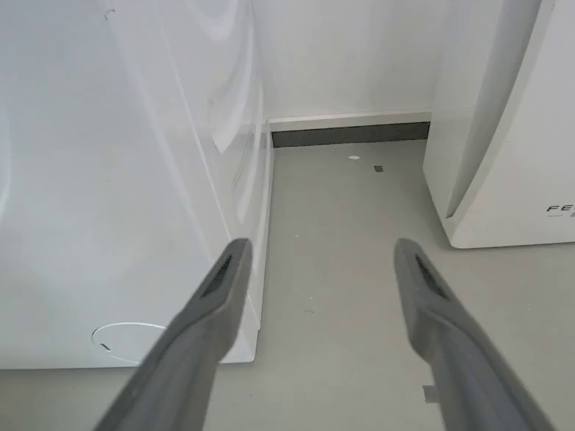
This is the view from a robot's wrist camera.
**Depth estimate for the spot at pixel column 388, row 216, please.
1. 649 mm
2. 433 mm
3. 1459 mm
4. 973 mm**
1. 649 mm

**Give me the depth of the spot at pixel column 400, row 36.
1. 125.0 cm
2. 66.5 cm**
2. 66.5 cm

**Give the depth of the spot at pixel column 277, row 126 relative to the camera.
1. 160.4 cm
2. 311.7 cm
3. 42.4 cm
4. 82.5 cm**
4. 82.5 cm

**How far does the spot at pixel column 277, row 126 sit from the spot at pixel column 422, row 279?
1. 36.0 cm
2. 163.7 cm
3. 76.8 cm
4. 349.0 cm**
3. 76.8 cm

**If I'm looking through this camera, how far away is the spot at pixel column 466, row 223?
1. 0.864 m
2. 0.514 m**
2. 0.514 m

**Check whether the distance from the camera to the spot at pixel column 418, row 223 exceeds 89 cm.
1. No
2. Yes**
1. No

